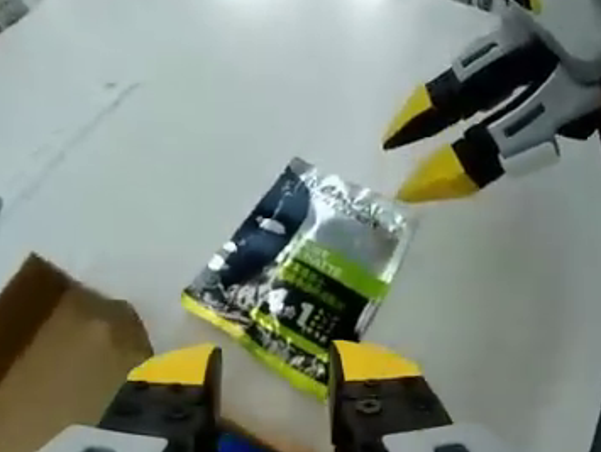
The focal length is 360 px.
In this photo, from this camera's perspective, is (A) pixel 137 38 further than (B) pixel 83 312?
Yes

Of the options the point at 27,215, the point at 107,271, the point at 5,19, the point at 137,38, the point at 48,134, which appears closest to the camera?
the point at 107,271

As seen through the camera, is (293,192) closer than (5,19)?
Yes

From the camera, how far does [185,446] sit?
0.205ft

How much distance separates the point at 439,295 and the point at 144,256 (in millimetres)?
225

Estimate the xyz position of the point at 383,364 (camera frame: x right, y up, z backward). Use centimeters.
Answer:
(2.5, -4.2, -10.1)

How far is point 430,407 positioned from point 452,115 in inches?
7.13

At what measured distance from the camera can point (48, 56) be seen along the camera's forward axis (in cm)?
44.2

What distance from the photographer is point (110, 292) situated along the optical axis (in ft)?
0.804

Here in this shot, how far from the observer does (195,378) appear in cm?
9.0

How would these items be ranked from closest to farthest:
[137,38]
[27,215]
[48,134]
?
[27,215] → [48,134] → [137,38]

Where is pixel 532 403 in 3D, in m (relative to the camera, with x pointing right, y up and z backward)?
(0.170, -0.134, -0.197)

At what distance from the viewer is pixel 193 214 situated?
0.283 metres

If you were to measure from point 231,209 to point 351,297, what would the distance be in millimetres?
119

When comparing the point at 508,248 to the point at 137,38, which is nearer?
the point at 508,248

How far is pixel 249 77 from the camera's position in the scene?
14.94 inches

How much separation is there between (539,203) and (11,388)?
47.5cm

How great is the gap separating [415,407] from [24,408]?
0.868ft

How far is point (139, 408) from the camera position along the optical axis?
0.073m

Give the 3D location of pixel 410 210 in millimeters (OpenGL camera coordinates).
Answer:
(91, 11, -285)

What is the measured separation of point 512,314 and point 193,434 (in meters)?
0.251

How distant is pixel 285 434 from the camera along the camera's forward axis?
0.650 ft

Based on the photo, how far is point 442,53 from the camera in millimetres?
414
